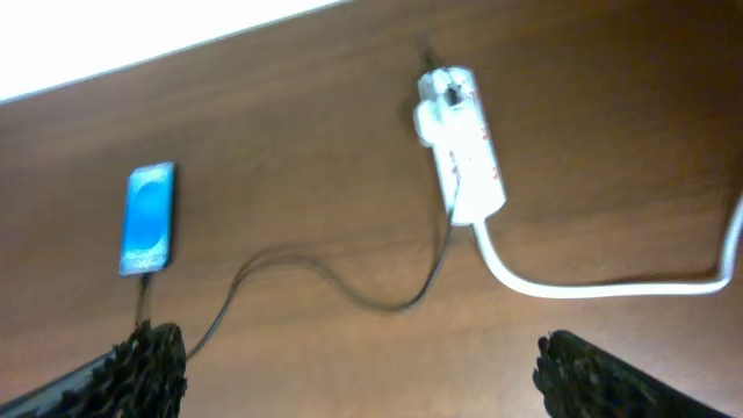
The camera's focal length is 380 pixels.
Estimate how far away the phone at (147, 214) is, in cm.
57.9
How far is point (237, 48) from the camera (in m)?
0.64
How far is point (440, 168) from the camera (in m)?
0.48
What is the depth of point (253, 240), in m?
0.52
